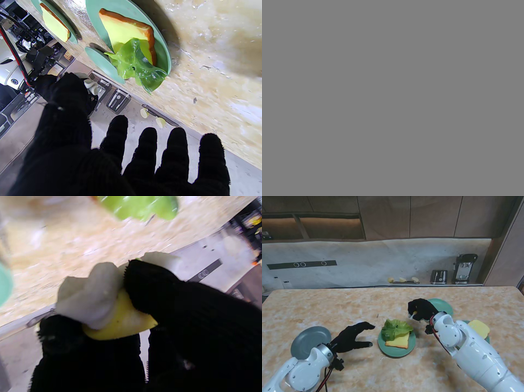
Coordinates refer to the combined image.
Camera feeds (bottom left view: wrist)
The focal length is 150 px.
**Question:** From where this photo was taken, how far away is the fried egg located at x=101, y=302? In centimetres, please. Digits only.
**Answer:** 7.3

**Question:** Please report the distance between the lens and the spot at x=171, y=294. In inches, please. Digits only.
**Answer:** 2.4

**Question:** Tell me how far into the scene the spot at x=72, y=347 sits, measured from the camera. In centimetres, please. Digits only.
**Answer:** 7.4

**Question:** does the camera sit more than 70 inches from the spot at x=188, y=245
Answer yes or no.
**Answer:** No.

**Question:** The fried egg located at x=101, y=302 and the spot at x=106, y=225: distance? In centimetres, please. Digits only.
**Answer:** 18.6

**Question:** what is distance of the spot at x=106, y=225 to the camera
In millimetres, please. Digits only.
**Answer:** 224

